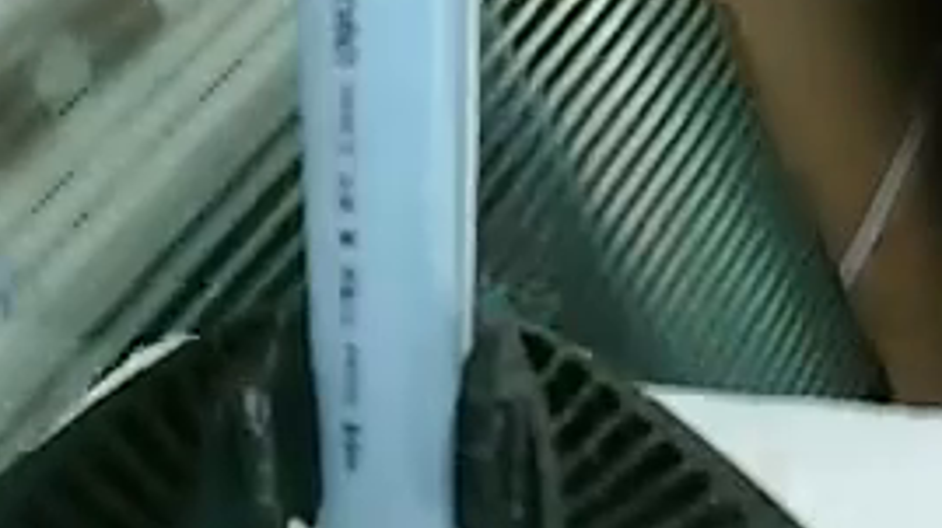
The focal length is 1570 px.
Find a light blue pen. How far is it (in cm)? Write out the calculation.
Location: (372, 120)
Endpoints: (309, 263), (473, 258)
Apparent span = √((473 - 309)² + (263 - 258)²) = 164 px
Real span ≈ 1.4 cm
Distance = focal length · real span / apparent span = 1570 · 1.4 / 164 = 13.4 cm
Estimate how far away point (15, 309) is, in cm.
82.7
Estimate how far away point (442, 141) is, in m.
0.129
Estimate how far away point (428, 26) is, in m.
0.126
